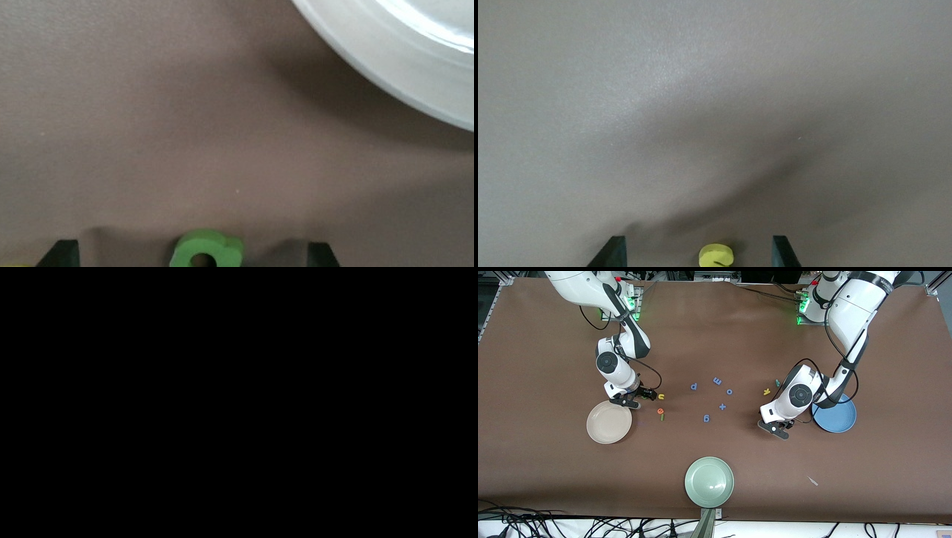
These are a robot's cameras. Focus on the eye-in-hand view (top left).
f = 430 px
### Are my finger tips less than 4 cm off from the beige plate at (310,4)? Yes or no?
No.

